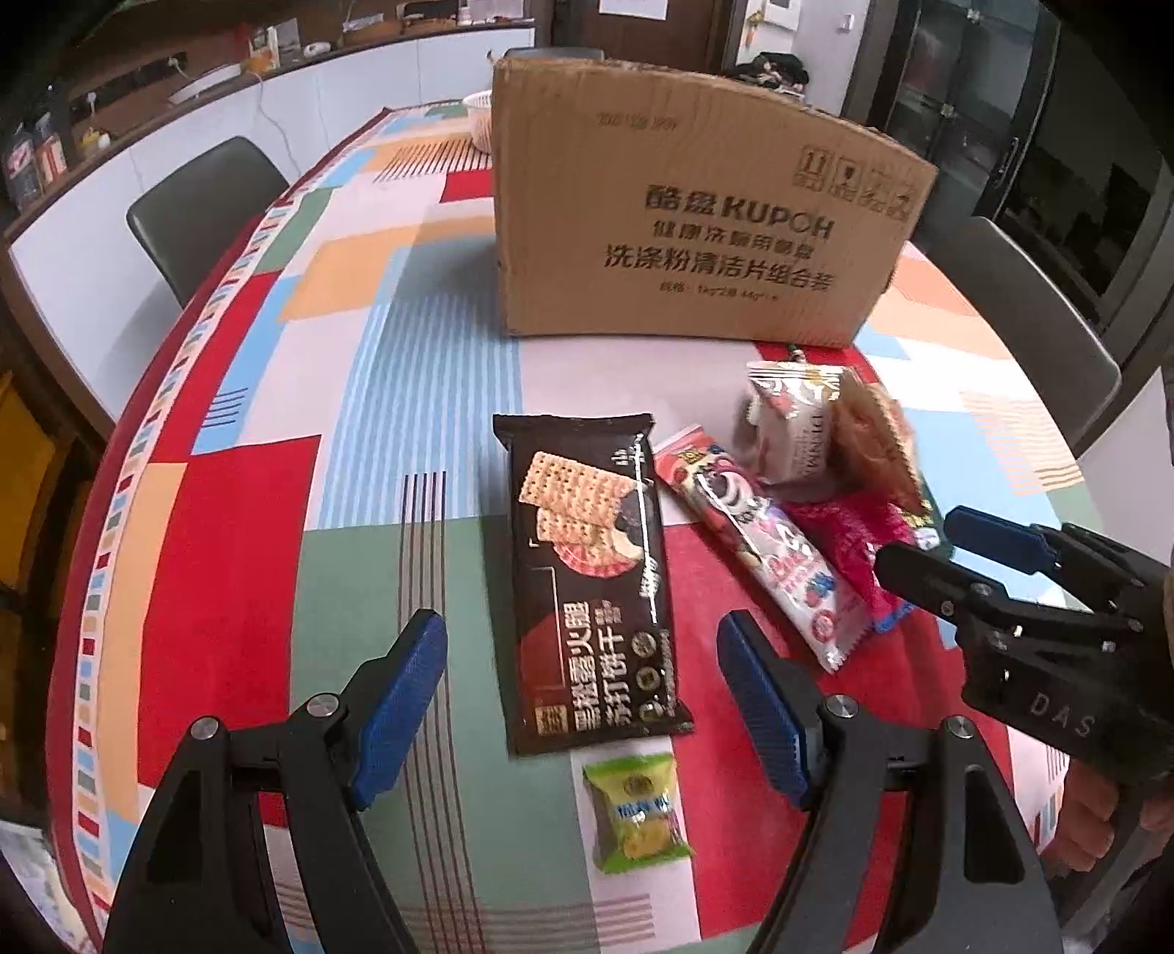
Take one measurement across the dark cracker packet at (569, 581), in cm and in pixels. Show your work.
Actual size ~ 5.1 cm
Edge pixels: (513, 584), (666, 576)
Apparent size = sqrt((666 - 513)**2 + (584 - 576)**2) = 153 px
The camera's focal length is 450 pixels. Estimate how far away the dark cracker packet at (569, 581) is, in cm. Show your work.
Distance from the camera = focal length * actual size / apparent size = 450 * 5.1 / 153 = 15.0 cm
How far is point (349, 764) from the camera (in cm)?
6.2
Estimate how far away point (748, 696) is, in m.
0.09
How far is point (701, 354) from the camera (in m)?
0.24
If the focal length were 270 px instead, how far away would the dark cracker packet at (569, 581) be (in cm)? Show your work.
Distance from the camera = focal length * actual size / apparent size = 270 * 5.1 / 153 = 9.0 cm
